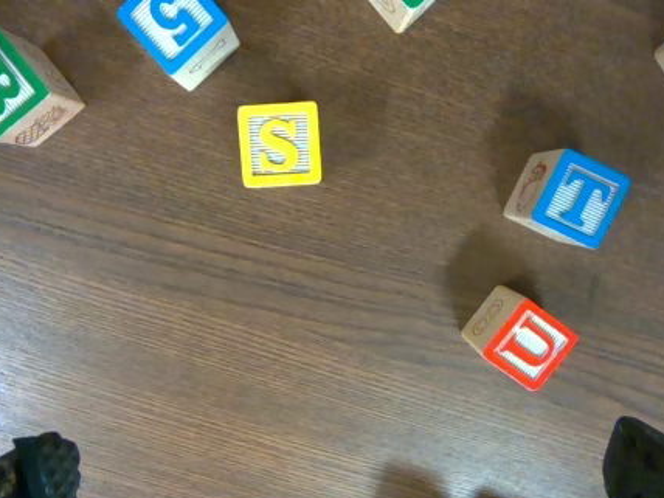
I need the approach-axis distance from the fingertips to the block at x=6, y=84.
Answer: Around 12.7 cm to go.
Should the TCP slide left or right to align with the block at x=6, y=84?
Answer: Left.
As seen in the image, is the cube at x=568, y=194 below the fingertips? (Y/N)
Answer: N.
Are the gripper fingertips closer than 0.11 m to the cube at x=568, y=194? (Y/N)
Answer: N
